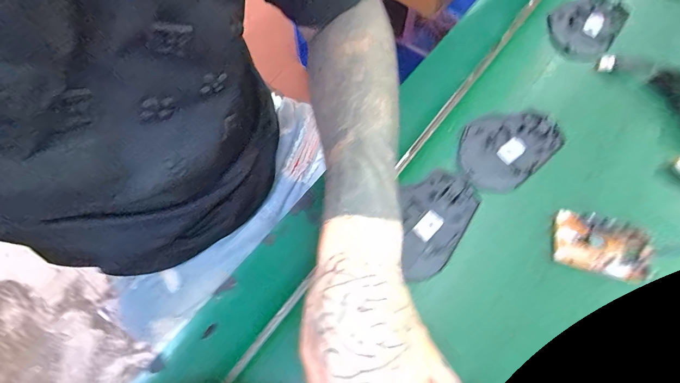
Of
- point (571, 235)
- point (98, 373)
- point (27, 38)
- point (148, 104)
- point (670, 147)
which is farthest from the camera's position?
point (98, 373)

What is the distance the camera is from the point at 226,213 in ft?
1.32

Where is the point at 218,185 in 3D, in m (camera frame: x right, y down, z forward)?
(-0.141, -0.007, 0.369)

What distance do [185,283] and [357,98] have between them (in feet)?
1.08

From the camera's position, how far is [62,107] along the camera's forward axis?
0.18 meters

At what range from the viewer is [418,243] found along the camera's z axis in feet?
0.91

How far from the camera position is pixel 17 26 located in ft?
0.47

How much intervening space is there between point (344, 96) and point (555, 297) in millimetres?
247

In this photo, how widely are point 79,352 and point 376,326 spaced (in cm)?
115.8

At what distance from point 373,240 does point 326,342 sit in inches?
2.58

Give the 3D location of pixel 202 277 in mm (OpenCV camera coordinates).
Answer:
(-179, 111, 414)

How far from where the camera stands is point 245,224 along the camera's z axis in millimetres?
440

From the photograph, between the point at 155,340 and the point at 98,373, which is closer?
the point at 155,340

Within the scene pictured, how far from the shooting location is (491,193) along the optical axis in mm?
297

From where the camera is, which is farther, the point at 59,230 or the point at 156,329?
the point at 156,329

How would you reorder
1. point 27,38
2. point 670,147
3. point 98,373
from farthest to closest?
1. point 98,373
2. point 670,147
3. point 27,38

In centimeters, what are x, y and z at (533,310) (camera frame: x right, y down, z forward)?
(16.8, 10.4, 27.8)

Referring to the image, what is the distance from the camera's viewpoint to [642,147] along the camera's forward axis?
360mm

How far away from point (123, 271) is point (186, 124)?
0.25m

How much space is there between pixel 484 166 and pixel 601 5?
28.8 centimetres

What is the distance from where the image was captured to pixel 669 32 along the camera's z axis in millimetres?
472

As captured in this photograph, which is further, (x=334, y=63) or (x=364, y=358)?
(x=334, y=63)

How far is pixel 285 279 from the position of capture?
26.7 cm
